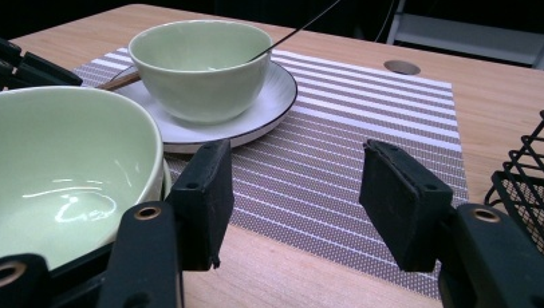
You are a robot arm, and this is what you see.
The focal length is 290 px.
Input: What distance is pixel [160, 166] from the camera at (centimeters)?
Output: Approx. 11.5 cm
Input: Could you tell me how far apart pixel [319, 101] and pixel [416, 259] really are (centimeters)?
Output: Approx. 26.3 cm
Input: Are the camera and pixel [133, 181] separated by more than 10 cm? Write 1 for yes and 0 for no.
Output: 1
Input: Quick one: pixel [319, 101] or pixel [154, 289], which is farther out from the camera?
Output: Pixel [319, 101]
